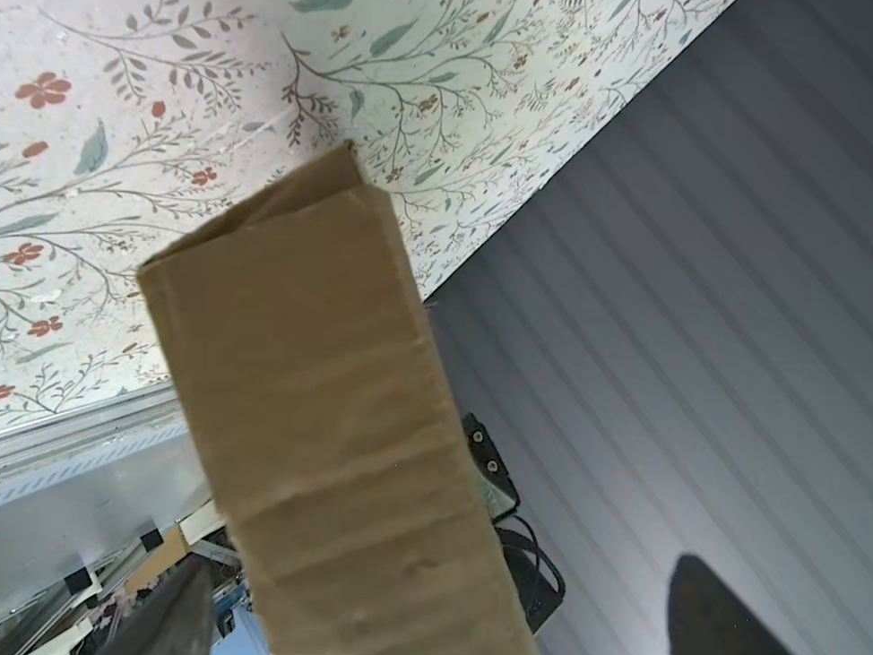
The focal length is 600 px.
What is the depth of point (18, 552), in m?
0.612
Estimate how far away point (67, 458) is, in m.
0.503
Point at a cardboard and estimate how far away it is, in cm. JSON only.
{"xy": [286, 302], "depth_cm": 12.0}
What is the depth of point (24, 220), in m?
0.265
